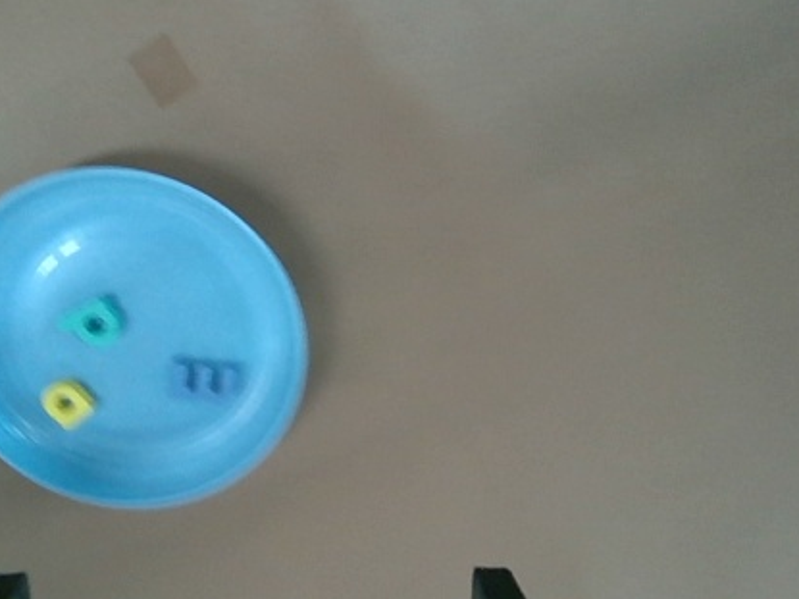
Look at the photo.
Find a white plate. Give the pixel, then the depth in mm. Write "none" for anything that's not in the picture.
none

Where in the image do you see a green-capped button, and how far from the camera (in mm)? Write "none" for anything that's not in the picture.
none

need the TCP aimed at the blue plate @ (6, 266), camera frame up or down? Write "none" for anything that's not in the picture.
Up.

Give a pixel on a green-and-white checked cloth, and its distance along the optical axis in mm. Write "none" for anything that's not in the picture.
none

